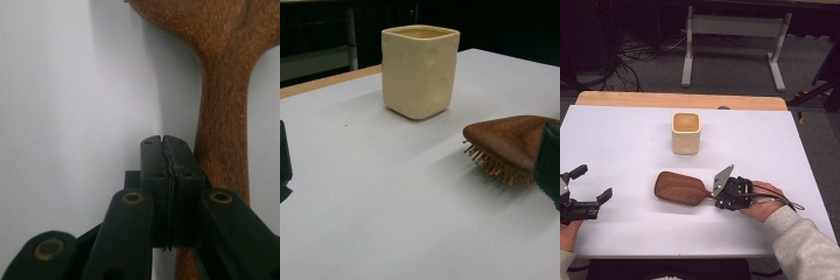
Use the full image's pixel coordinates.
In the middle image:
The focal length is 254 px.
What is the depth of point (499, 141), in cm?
23.3
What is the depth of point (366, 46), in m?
1.983
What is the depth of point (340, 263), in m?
0.177
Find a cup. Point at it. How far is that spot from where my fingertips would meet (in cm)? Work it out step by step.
Where the fingertips would meet: pixel (405, 129), depth: about 10.8 cm
Cup: pixel (419, 70), depth: about 30.5 cm
Forward = object depth - fingertip depth = 30.5 - 10.8 = 19.7 cm
Right of the fingertips: about 2.5 cm
Down from the fingertips: about -7.9 cm
Straight-line distance = sqrt(forward^2 + right^2 + down^2) = sqrt(19.7^2 + 2.5^2 + (-7.9)^2) = 21.4 cm
